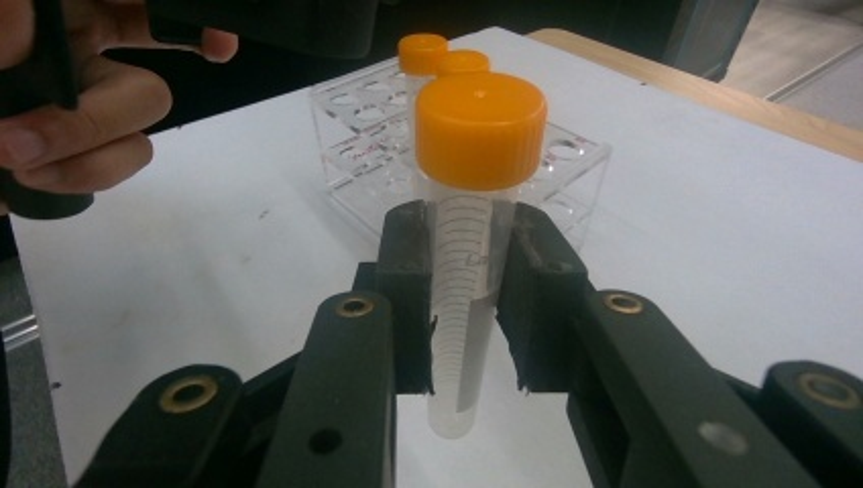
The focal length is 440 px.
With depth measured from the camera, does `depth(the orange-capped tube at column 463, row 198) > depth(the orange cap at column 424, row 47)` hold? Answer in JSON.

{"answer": "no"}

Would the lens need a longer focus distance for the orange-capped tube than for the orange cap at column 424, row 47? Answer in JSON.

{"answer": "no"}

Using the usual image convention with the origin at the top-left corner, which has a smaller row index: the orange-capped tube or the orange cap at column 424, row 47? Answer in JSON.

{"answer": "the orange cap"}

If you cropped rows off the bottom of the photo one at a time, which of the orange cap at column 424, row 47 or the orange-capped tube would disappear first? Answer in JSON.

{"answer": "the orange-capped tube"}

